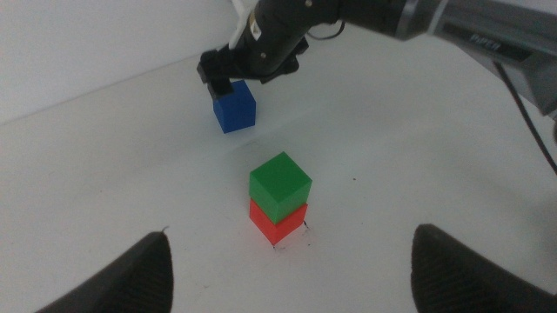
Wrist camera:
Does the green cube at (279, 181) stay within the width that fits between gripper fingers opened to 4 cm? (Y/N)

N

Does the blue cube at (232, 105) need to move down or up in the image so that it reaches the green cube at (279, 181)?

down

